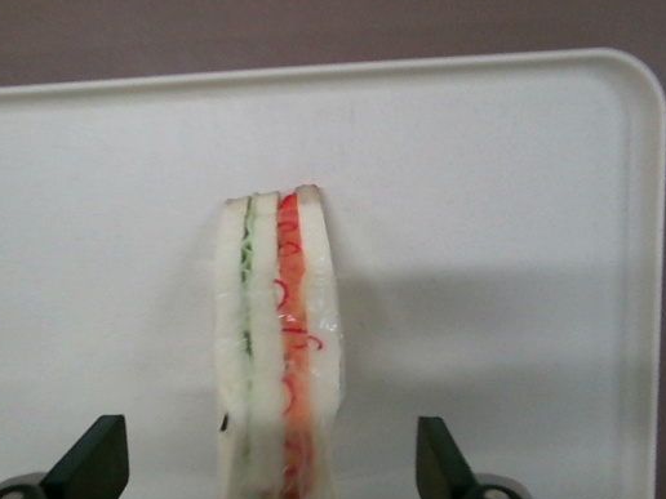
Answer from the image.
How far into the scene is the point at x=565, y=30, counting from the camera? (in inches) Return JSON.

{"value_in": 9.7}

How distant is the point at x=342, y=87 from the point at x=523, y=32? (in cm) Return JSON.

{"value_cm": 9.0}

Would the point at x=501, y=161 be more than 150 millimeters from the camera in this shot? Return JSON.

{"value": true}

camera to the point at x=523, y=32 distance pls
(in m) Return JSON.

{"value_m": 0.246}

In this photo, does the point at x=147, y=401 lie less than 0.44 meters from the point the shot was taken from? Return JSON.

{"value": true}

